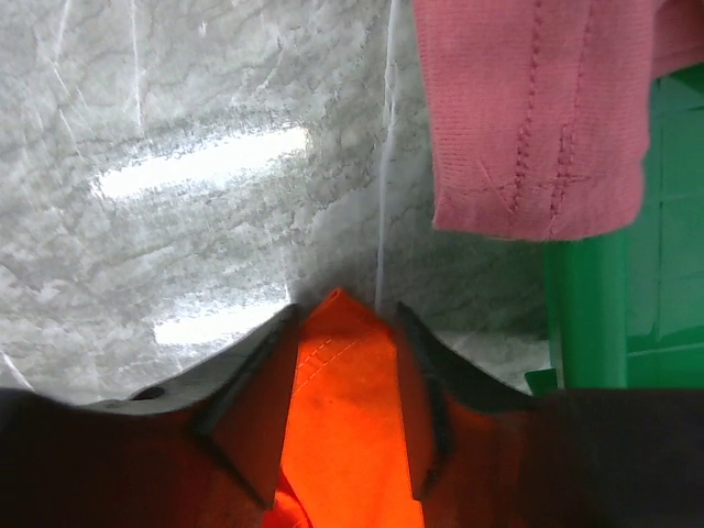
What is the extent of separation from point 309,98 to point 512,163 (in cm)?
8.0

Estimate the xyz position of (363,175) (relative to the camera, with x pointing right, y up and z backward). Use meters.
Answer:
(0.001, 0.027, -0.134)

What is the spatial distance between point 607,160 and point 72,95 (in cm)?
14.8

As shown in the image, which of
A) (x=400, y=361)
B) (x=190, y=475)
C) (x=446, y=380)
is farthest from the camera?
(x=400, y=361)

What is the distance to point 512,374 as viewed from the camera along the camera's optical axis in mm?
155

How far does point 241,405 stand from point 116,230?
99 mm

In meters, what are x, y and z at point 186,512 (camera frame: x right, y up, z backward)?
(-0.026, -0.037, -0.063)

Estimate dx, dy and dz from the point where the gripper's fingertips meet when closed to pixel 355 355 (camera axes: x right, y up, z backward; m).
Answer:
(0.003, -0.015, -0.005)

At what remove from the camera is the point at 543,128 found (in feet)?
0.202

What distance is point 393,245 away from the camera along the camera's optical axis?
0.141 meters

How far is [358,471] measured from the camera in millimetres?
173

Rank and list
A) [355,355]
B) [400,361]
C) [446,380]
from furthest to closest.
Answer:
[355,355]
[400,361]
[446,380]

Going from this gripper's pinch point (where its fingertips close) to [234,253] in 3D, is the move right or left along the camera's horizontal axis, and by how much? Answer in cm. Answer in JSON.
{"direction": "left", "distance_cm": 3.7}

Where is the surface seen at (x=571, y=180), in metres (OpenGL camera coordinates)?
(0.032, 0.012, -0.065)

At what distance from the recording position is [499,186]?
0.224 feet

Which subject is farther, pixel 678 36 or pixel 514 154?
pixel 678 36

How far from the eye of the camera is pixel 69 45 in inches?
4.99

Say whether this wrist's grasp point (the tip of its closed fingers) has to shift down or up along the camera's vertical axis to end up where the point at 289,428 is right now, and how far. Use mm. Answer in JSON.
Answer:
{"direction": "down", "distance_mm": 46}

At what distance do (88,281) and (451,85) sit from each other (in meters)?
0.147

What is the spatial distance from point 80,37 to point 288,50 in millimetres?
62

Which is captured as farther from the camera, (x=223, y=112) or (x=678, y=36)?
(x=223, y=112)

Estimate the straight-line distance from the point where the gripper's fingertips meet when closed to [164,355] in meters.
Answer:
0.072

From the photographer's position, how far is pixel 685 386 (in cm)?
14.9

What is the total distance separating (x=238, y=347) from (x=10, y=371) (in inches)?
5.15

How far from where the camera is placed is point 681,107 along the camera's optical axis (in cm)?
11.9

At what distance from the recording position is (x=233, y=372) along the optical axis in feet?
0.287

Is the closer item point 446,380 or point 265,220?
point 446,380
